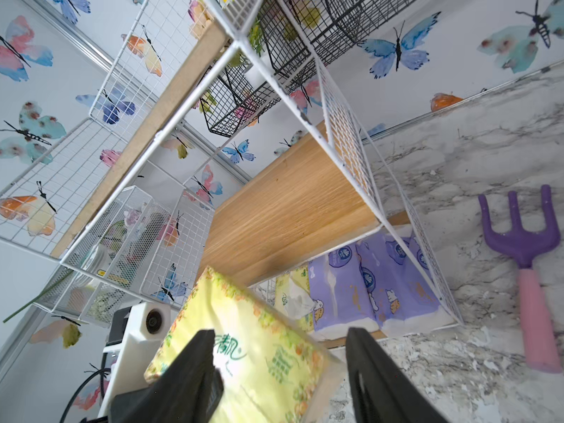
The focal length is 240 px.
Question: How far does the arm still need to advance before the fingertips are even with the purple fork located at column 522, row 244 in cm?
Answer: 20

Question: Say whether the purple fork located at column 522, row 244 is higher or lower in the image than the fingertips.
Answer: higher

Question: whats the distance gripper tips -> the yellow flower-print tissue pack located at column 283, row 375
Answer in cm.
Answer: 6

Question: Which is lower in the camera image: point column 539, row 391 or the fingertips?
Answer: point column 539, row 391

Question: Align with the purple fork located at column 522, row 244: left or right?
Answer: right

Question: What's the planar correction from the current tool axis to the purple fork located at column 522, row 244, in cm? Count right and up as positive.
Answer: (32, -9)

